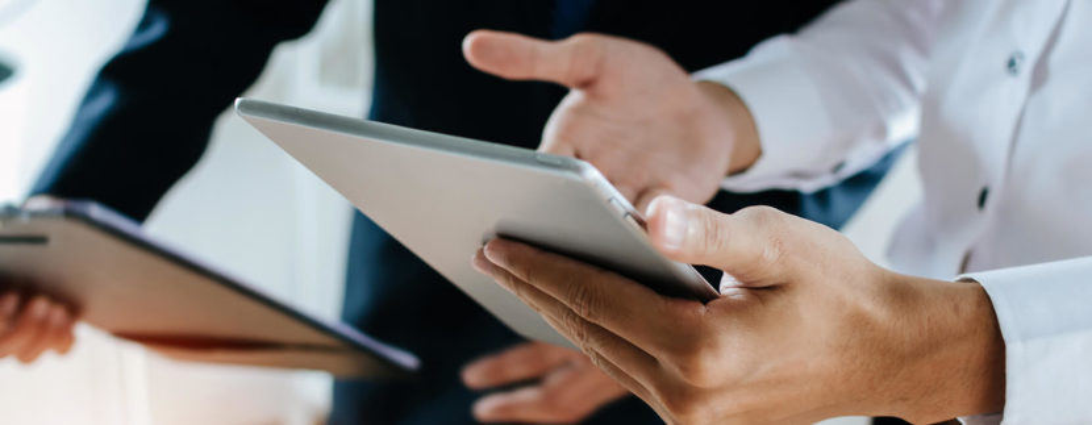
Q: In this picture, how far from the camera is the tablet at x=472, y=201? Answer in a sentence.
A: I'd estimate 36.0 cm.
